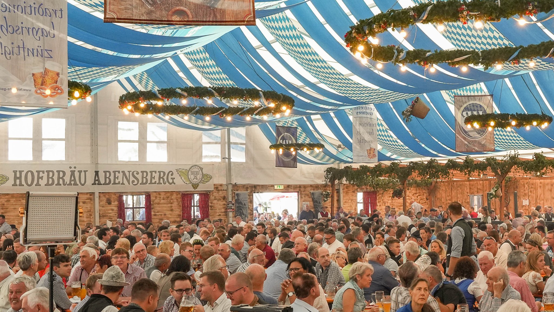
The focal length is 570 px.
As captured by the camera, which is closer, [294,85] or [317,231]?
[317,231]

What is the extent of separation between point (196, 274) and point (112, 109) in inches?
540

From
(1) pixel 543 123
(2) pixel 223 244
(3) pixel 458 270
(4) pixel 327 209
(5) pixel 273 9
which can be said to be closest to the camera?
(3) pixel 458 270

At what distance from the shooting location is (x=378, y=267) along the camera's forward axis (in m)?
5.75

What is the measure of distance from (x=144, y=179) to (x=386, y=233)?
1084 cm

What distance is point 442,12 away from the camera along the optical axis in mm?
5699

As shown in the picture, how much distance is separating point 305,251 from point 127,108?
18.3ft

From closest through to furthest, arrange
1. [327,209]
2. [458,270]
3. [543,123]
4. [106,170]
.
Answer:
[458,270] → [543,123] → [106,170] → [327,209]

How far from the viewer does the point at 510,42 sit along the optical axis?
9.23 metres

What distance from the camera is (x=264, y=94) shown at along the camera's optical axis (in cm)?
1046

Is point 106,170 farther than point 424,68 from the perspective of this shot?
Yes

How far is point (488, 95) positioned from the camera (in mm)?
11508

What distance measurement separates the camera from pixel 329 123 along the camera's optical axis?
18.8m

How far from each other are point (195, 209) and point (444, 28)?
13929 mm

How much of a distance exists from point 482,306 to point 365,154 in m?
8.25

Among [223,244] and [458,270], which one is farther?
[223,244]

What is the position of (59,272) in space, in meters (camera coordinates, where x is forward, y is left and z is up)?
(5.89, 2.27, -1.22)

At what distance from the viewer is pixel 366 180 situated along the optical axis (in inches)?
784

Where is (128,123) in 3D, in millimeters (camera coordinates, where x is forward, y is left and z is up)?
(19266, 5067, 1116)

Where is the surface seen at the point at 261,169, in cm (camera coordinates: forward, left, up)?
(2139, 60, -52)

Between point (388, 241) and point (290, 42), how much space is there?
18.3 ft

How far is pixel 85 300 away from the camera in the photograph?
4.52m

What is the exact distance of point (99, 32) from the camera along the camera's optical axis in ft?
27.8
